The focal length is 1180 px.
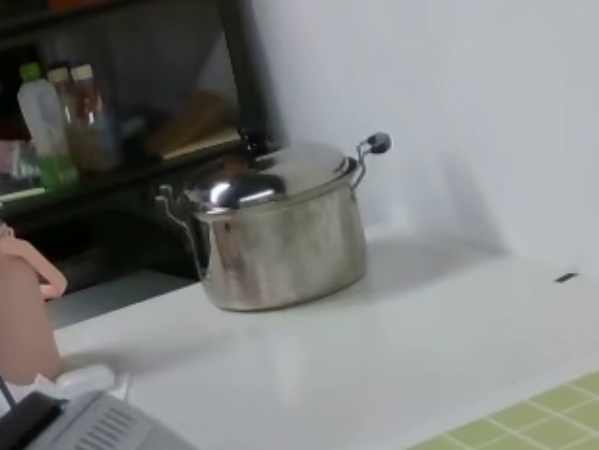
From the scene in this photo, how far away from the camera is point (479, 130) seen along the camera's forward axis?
1.373 meters

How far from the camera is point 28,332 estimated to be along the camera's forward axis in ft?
3.884

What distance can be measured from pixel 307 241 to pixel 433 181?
0.241 metres

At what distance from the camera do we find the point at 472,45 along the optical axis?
133.9 centimetres

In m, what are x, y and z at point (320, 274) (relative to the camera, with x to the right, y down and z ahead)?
(0.025, 0.056, 1.349)

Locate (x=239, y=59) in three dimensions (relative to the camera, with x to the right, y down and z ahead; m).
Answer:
(-0.097, -0.263, 1.917)

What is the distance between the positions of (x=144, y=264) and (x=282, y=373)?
960 millimetres

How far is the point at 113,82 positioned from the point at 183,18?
21.03 inches

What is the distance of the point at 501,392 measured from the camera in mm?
985

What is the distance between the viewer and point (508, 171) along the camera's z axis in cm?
133.9

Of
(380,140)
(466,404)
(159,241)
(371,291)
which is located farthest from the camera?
(159,241)

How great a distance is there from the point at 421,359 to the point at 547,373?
13.6 centimetres

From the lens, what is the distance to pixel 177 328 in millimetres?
1332

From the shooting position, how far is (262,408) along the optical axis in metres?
1.054

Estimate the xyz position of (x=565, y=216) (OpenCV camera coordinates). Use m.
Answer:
(0.279, -0.008, 1.260)

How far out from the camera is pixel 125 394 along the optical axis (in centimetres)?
115.4

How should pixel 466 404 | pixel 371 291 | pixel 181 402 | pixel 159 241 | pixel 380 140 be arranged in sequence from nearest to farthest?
1. pixel 466 404
2. pixel 181 402
3. pixel 371 291
4. pixel 380 140
5. pixel 159 241

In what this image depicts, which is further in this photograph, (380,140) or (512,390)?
(380,140)

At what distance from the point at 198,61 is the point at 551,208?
37.39 inches

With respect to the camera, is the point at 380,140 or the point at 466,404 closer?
the point at 466,404

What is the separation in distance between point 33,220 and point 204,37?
0.468 m

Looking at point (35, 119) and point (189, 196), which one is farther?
point (35, 119)

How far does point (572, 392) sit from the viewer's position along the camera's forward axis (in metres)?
0.943
